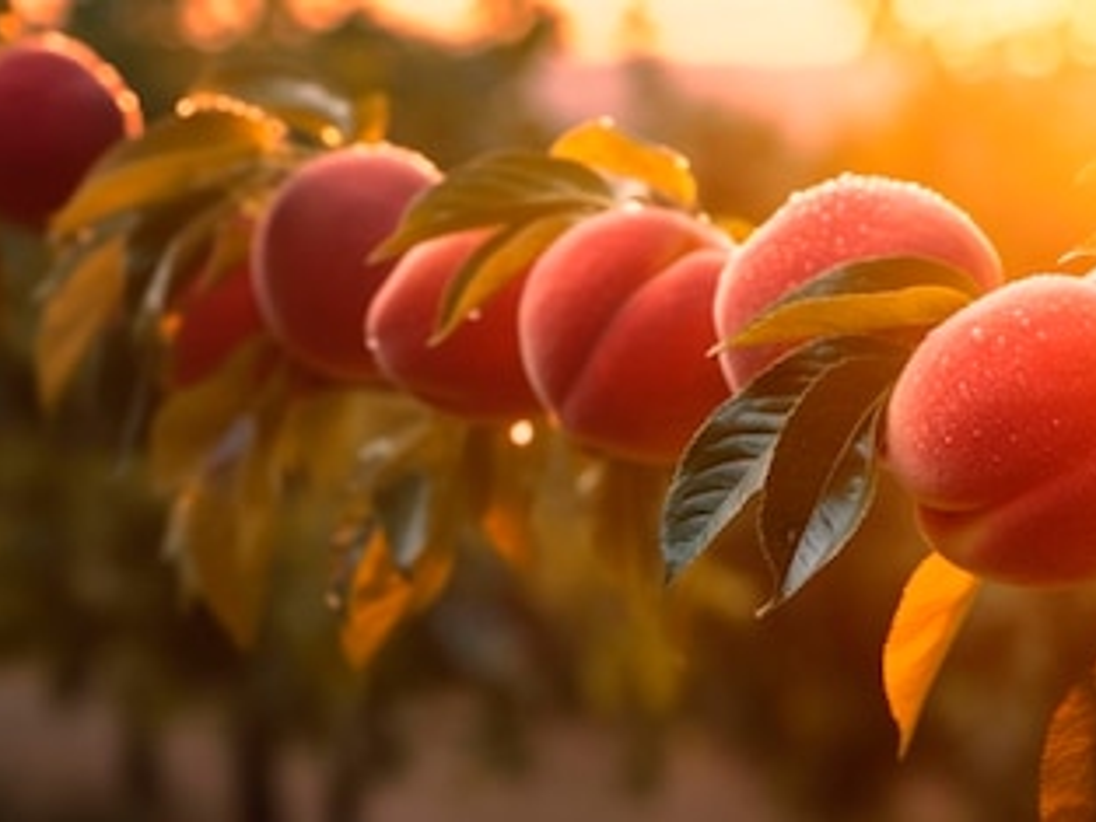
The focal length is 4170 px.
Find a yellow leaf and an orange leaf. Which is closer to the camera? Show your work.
Yellow leaf: pixel (169, 166), depth ≈ 125.9 cm
Orange leaf: pixel (922, 638), depth ≈ 100.9 cm
Compare the depths: 100.9 < 125.9
Closer: orange leaf
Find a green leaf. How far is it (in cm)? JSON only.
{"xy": [824, 463], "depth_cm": 92.2}
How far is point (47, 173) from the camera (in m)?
1.40
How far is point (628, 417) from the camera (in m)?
1.06
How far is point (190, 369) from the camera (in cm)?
131.3
